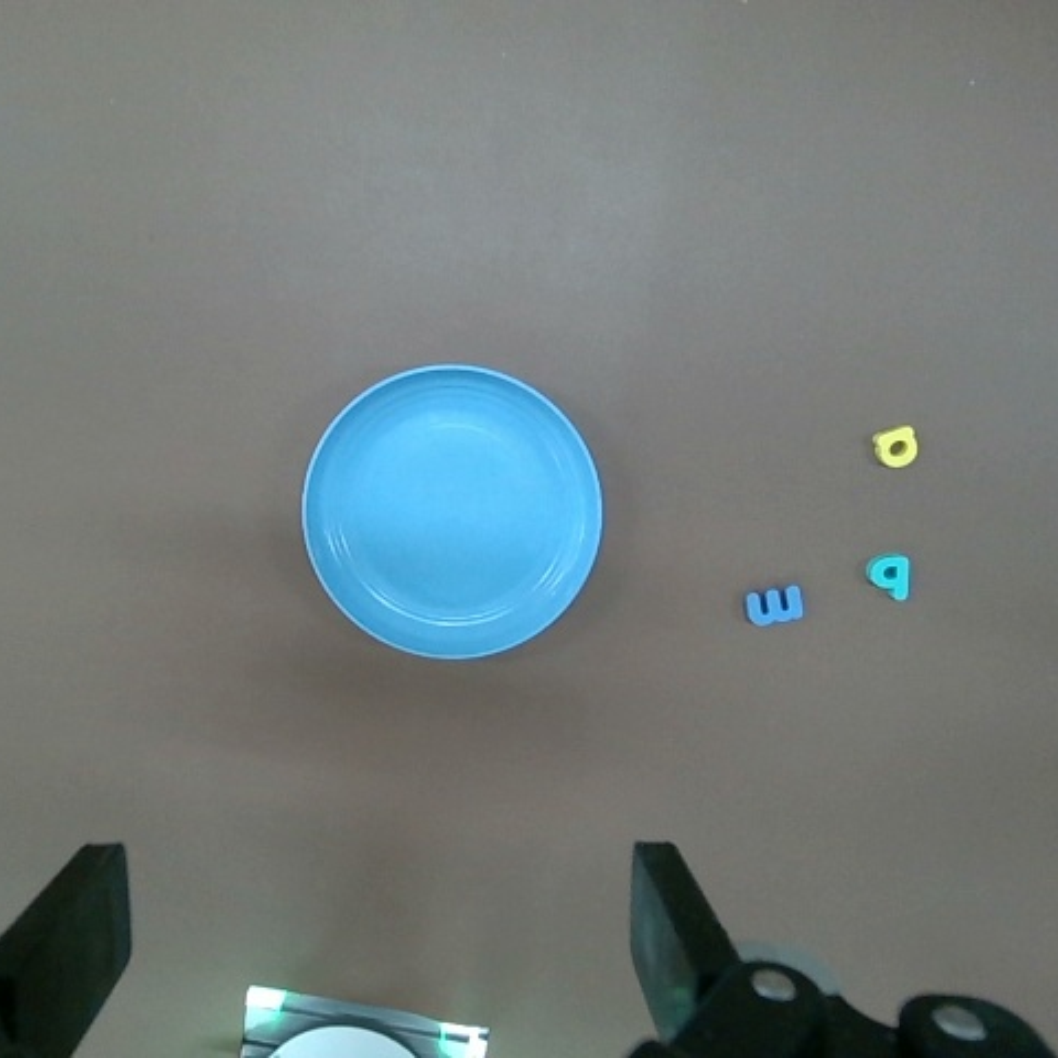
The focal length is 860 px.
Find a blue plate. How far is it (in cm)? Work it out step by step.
Pixel: (452, 494)
Edges: (303, 512), (600, 512)
Size in the image = 600 - 303 = 297 px
Physical size ≈ 19.7 cm
Distance from the camera = focal length * physical size / size in the image = 860 * 19.7 / 297 = 57.0 cm
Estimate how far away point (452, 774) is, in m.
0.633
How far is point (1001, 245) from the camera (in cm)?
53.7
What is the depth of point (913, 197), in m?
0.533
